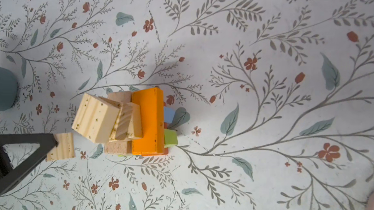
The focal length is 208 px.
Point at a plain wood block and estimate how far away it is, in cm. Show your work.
Location: (60, 146)
Edges: (58, 133), (60, 159)
Size in the image = √((60 - 58)² + (159 - 133)²) = 26 px
Actual size ≈ 3.0 cm
Distance from the camera = focal length × actual size / size in the image = 208 × 3.0 / 26 = 24.0 cm
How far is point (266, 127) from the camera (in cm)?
20.5
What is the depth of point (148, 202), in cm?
25.5
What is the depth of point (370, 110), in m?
0.173
